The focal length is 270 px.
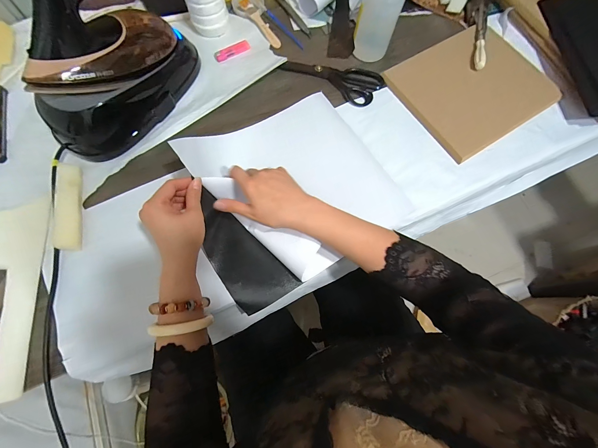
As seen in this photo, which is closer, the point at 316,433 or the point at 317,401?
the point at 316,433

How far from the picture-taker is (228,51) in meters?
0.571

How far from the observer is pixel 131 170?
0.486m

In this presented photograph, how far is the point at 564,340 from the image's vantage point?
0.802ft

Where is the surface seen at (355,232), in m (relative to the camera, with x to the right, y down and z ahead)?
(0.077, 0.012, 0.370)

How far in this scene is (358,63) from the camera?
0.572 metres

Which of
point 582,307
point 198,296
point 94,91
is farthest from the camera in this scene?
point 582,307

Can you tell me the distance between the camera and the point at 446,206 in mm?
498

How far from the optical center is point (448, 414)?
0.211 m

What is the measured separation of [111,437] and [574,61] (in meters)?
1.313

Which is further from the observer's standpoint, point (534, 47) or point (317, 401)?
point (534, 47)

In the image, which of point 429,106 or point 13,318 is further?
point 429,106

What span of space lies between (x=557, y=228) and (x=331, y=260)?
4.490ft

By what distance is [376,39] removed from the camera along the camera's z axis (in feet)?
1.775

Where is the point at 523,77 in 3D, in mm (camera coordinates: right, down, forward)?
(457, -299, 548)

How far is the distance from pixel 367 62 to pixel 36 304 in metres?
0.730

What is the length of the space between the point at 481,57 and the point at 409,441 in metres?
0.684

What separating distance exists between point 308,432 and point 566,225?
60.57 inches

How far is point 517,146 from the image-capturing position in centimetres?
52.3

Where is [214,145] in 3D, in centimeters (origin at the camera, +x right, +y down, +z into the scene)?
(-14.2, -13.2, 45.2)

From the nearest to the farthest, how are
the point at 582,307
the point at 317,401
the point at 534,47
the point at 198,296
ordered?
the point at 317,401 < the point at 198,296 < the point at 534,47 < the point at 582,307

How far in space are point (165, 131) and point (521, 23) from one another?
2.637 feet

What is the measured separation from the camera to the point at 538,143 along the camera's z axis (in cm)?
53.5
